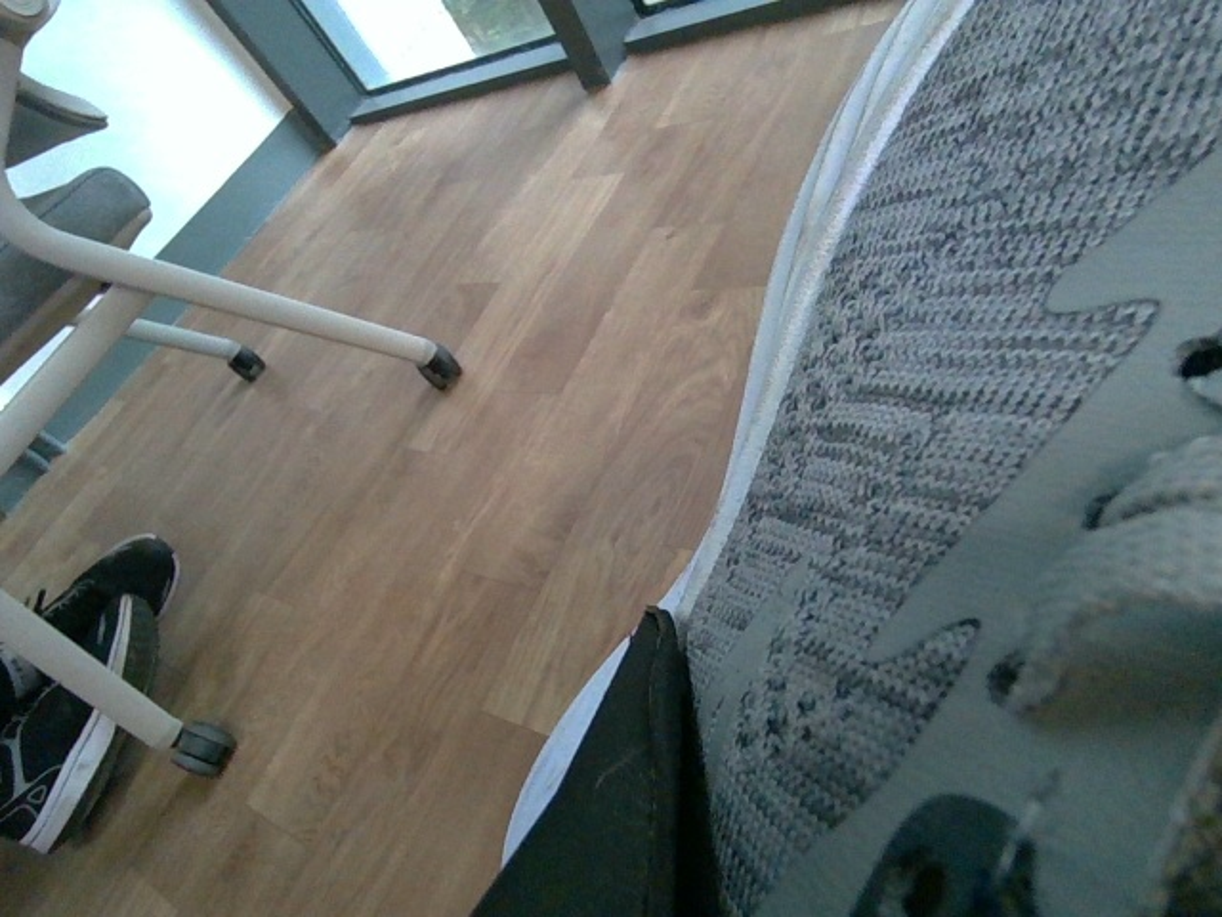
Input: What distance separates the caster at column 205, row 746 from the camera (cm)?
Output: 76.8
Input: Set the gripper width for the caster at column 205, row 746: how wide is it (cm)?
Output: 5.6
